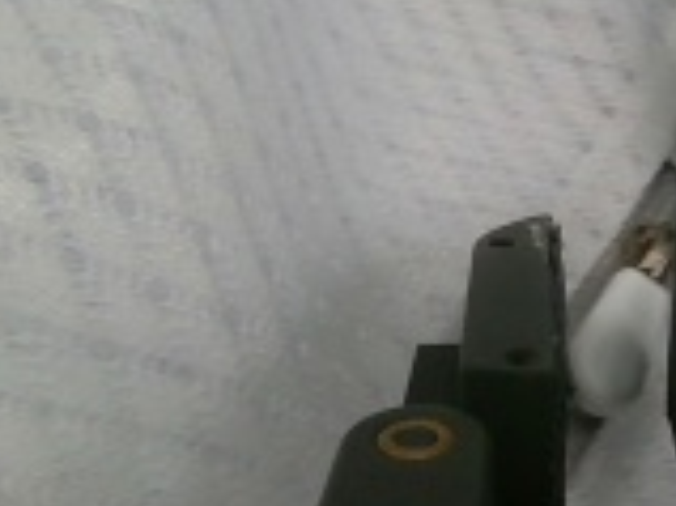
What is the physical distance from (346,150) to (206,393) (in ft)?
0.121

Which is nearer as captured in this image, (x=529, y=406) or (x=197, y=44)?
(x=529, y=406)

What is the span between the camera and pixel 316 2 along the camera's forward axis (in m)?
0.128

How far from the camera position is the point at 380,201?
0.122 meters

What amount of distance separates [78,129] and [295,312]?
0.032 meters

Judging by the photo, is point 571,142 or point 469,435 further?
point 571,142

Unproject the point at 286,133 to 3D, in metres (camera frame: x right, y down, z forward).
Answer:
(-0.006, -0.015, 0.121)

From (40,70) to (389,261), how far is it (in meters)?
0.046

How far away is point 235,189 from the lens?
11.7cm

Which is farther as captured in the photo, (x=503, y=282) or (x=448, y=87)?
(x=448, y=87)

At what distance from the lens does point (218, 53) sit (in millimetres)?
120

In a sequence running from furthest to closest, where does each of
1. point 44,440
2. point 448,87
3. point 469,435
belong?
point 448,87 → point 44,440 → point 469,435

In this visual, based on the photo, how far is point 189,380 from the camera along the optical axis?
0.108 meters

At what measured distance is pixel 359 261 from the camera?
118 millimetres

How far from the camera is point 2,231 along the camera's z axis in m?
0.109

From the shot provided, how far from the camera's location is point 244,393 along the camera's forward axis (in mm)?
108

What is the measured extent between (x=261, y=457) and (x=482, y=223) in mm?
43

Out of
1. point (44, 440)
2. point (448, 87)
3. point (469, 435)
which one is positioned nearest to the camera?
point (469, 435)

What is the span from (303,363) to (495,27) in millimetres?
56

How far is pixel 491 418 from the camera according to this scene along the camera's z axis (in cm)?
7.6

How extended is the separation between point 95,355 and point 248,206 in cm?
2.5

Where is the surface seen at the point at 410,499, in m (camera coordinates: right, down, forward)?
(0.005, 0.017, 0.065)

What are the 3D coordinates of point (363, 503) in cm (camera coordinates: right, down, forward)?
(0.2, 1.8, 6.5)
